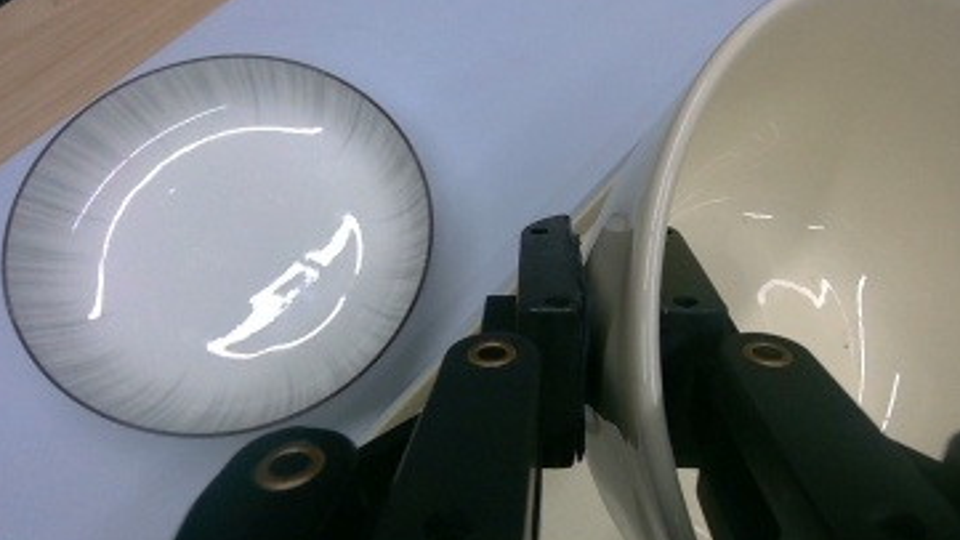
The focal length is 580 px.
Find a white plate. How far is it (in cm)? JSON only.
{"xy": [219, 240], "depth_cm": 28.0}
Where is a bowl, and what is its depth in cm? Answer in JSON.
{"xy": [894, 200], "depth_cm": 15.9}
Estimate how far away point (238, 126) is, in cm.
28.7
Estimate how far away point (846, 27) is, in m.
0.116
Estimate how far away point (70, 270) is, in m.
0.259
